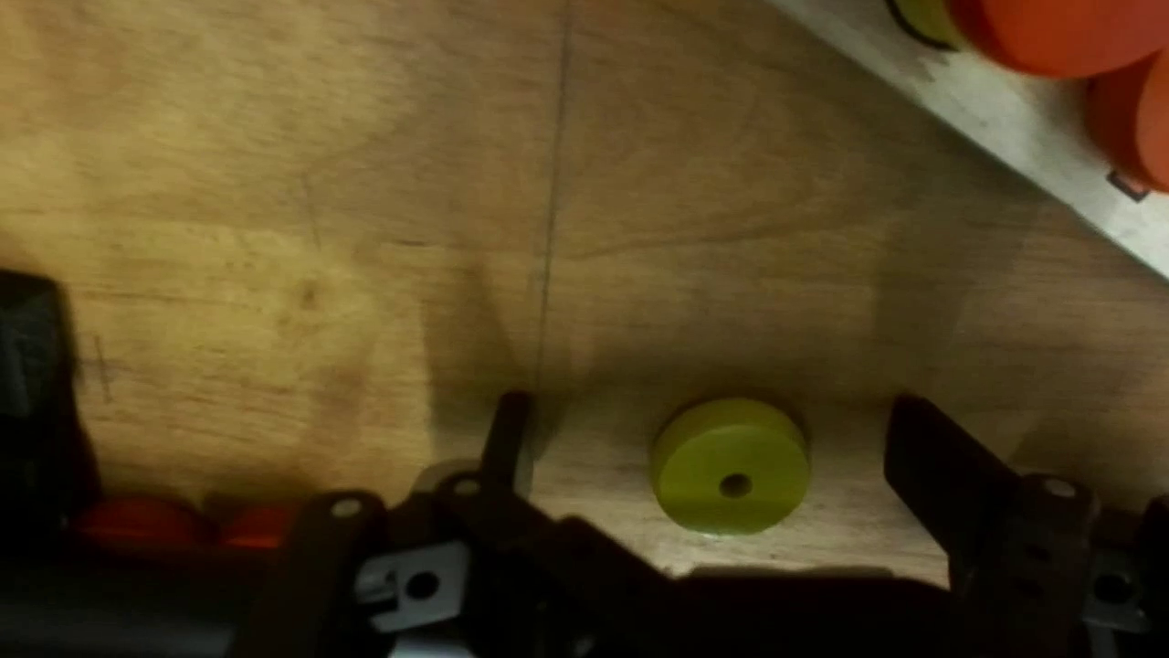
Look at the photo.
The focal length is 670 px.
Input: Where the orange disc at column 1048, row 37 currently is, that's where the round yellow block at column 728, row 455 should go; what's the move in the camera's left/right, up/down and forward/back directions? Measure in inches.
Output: 1.1 inches right, then 2.6 inches up, then 2.7 inches back
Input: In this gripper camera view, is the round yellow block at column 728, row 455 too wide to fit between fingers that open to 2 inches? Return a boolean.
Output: False
